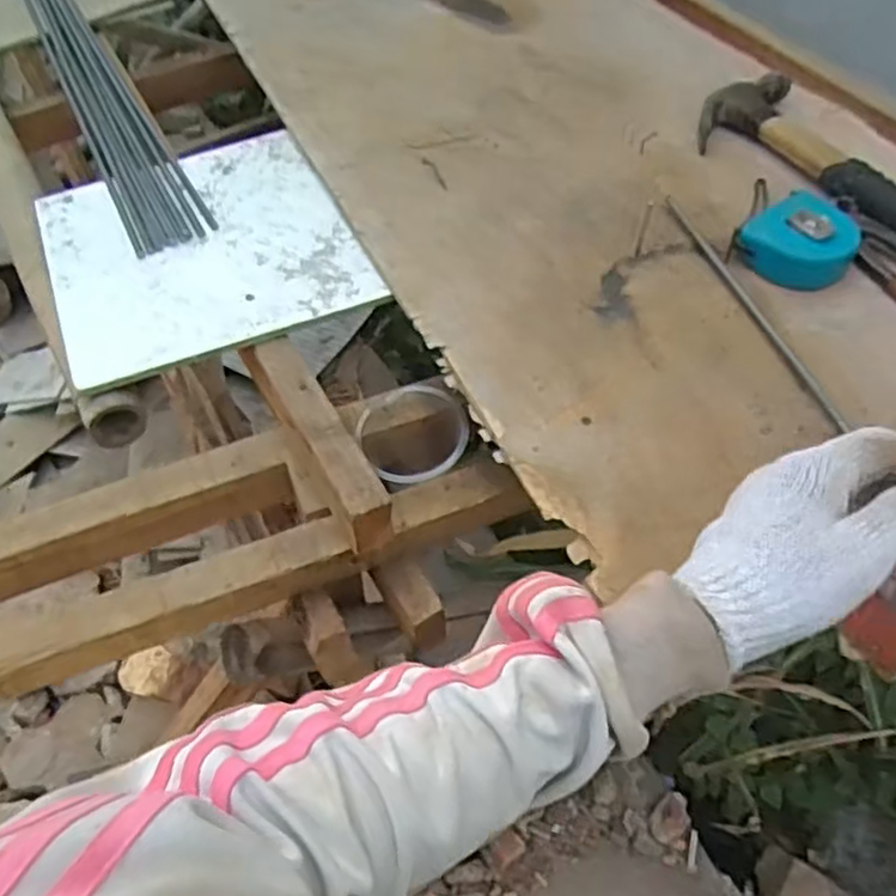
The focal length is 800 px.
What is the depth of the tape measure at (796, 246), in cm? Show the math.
Edge pixels: (752, 215), (840, 280)
Physical size ≈ 8.9 cm
Apparent size = √((840 - 752)² + (280 - 215)²) = 109 px
Depth = focal length · physical size / apparent size = 800 · 8.9 / 109 = 65.3 cm
